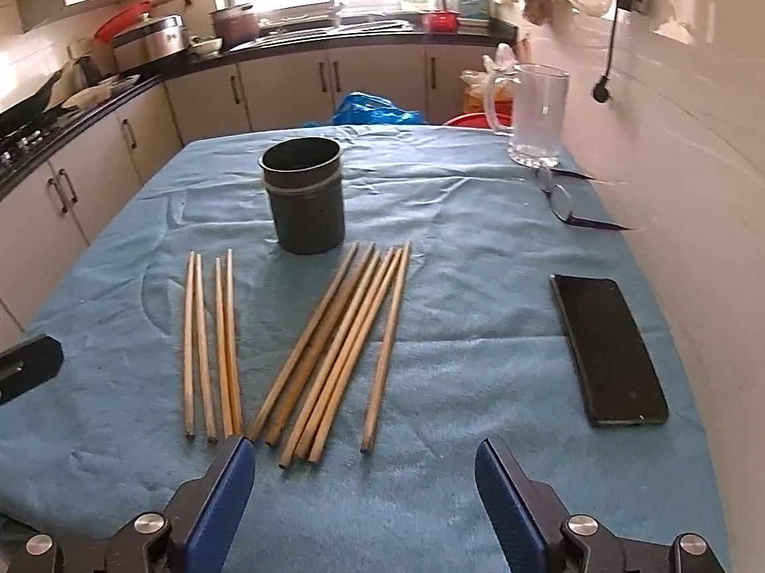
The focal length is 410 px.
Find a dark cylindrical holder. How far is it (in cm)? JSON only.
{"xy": [296, 187], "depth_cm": 35.2}
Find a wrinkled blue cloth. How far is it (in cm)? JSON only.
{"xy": [380, 546], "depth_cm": 21.8}
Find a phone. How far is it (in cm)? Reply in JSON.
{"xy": [612, 363], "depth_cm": 28.5}
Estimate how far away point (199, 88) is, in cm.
137.9
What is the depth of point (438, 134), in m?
0.62
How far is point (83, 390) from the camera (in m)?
0.31
